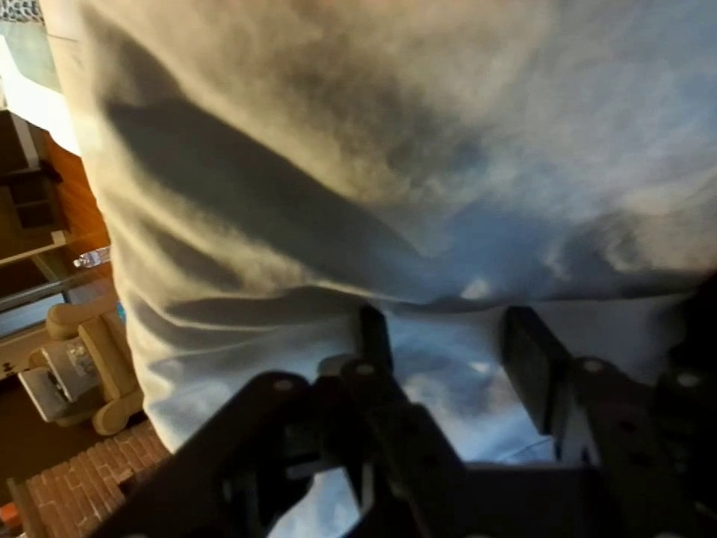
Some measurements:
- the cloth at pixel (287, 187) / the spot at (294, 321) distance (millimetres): 40
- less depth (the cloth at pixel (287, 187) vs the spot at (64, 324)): cloth at pixel (287, 187)
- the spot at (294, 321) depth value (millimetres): 155
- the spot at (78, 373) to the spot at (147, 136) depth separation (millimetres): 4198
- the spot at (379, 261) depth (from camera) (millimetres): 146
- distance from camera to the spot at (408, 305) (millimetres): 158
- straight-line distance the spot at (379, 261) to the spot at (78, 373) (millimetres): 4814
